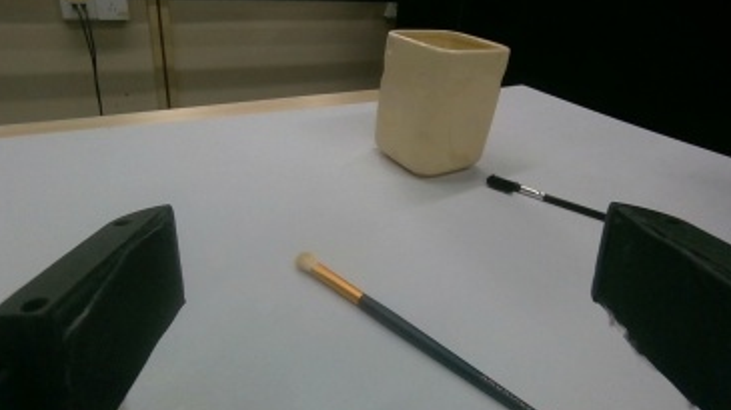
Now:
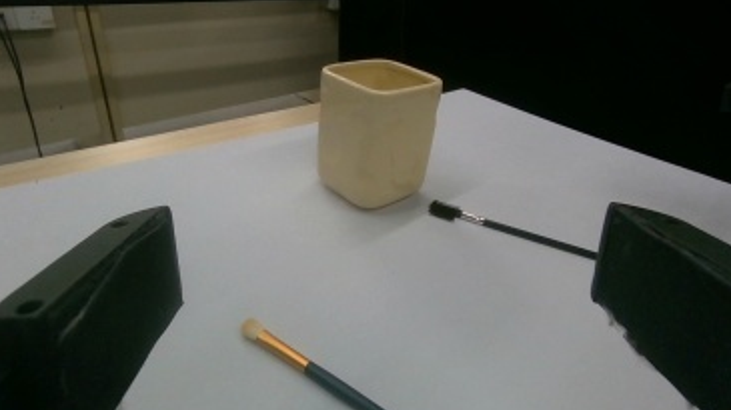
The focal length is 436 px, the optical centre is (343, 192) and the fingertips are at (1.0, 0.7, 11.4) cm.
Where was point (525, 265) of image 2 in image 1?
[588, 238]
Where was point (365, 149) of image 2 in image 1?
[427, 110]
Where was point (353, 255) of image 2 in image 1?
[408, 213]
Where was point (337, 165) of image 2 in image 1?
[397, 128]
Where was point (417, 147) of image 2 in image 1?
[479, 114]
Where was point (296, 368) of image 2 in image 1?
[349, 299]
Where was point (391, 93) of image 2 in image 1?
[459, 52]
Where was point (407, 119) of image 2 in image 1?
[473, 82]
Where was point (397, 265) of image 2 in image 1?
[453, 226]
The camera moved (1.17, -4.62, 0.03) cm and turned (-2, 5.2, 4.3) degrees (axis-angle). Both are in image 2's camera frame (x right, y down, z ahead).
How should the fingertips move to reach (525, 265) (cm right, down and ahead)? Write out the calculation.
In image 1: (588, 238)
Lens distortion: small
With the camera's turn undone = (588, 238) rotated by (2, -5.2, -4.3) degrees = (540, 205)
Disparity in y = 205 - 265 = -60 px
Pixels from centre = 205 - 192 = 13 px
Depth = (focal length * move down - pixels from centre * move ahead) / disparity = (436 * (-4.62) - 13 * 0.03) / (-60) = (-2014.32 - 0.39) / (-60) = -2014.71 / (-60) = 33.6 cm
Right of the camera = (x - centre x) * depth / focal length = (525 - 343) * 33.6 / 436 = 14.0 cm
Down from the camera = (y - centre y) * depth / focal length = (265 - 192) * 33.6 / 436 = 5.6 cm
Offset = (right, down, depth) - fingertips = (14.0, 5.6, 33.6) - (1.0, 0.7, 11.4) = (13.0, 4.9, 22.2) cm
Would the fingertips close on that exact spot? no
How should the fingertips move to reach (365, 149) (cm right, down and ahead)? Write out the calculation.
In image 1: (427, 110)
Lens distortion: small
With the camera's turn undone = (427, 110) rotated by (2, -5.2, -4.3) degrees = (380, 91)
Disparity in y = 91 - 149 = -58 px
Pixels from centre = 91 - 192 = -101 px
Depth = (focal length * move down - pixels from centre * move ahead) / disparity = (436 * (-4.62) - (-101) * 0.03) / (-58) = (-2014.32 - (-3.03)) / (-58) = -2011.29 / (-58) = 34.7 cm
Right of the camera = (x - centre x) * depth / focal length = (365 - 343) * 34.7 / 436 = 1.8 cm
Down from the camera = (y - centre y) * depth / focal length = (149 - 192) * 34.7 / 436 = -3.4 cm
Offset = (right, down, depth) - fingertips = (1.8, -3.4, 34.7) - (1.0, 0.7, 11.4) = (0.8, -4.1, 23.3) cm
Would the fingertips close on that exact spot? no
